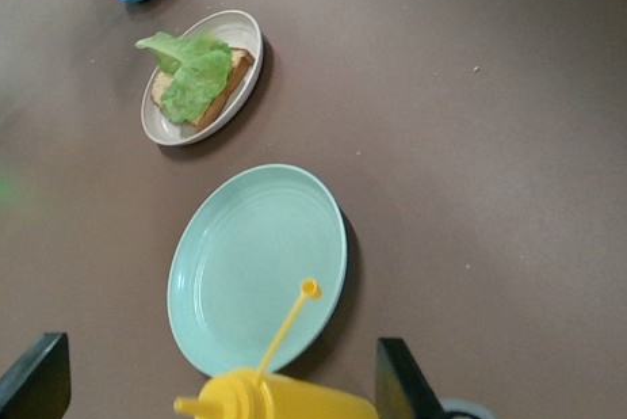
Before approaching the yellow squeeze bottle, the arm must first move 0.9 cm to the right and 8.6 cm down.
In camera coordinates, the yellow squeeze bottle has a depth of 26.8 cm.
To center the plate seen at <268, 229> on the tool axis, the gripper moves 2.0 cm to the right and 4.7 cm down.
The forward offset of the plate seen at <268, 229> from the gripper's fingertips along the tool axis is 32.9 cm.
